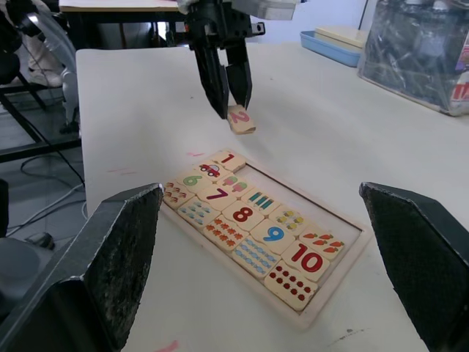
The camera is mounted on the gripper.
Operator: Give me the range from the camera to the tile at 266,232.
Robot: Around 10.2 inches.
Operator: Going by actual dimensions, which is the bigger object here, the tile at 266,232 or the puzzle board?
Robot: the puzzle board
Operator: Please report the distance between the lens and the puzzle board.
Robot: Roughly 9.9 inches.
